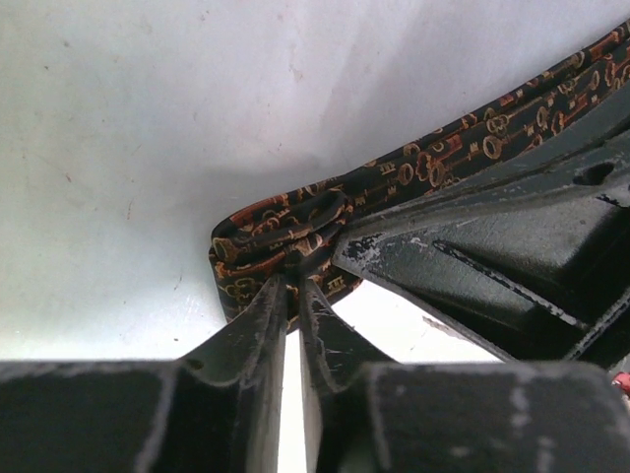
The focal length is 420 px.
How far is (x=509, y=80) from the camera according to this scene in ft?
0.680

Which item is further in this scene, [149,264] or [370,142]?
[370,142]

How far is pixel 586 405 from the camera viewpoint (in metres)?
0.033

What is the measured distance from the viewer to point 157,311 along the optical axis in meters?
0.145

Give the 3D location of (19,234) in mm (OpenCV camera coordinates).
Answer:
(-85, -1, 117)

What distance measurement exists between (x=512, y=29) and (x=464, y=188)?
0.357 feet

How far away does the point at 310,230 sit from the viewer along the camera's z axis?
0.485ft

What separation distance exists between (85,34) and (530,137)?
189 mm

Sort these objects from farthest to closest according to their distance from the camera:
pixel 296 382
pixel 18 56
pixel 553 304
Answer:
pixel 296 382 > pixel 553 304 > pixel 18 56

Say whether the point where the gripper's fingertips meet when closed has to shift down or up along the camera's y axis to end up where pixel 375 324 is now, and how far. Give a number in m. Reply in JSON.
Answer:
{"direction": "down", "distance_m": 0.024}

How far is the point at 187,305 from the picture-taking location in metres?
0.151

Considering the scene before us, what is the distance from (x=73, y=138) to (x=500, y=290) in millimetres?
138

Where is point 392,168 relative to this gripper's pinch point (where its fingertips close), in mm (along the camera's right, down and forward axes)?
(41, -46, 24)

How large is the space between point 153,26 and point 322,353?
0.105m

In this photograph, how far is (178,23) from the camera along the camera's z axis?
124 mm

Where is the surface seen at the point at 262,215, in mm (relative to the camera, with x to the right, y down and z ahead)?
(-19, -8, 151)

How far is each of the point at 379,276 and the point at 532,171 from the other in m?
0.057

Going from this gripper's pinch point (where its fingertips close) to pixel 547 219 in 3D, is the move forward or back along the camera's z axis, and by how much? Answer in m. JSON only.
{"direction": "back", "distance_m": 0.025}

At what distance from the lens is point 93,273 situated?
13.1 cm

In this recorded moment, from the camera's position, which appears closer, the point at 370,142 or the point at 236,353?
the point at 236,353

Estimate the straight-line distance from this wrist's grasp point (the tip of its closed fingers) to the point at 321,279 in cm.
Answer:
1.5

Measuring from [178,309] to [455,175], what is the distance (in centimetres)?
12.7

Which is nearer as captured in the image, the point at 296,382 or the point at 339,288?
the point at 339,288

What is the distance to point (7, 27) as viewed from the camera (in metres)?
0.103

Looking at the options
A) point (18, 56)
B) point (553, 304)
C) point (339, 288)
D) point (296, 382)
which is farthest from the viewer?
point (296, 382)

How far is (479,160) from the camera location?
0.191 m

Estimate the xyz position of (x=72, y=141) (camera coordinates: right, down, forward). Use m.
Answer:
(-0.070, -0.027, 0.118)
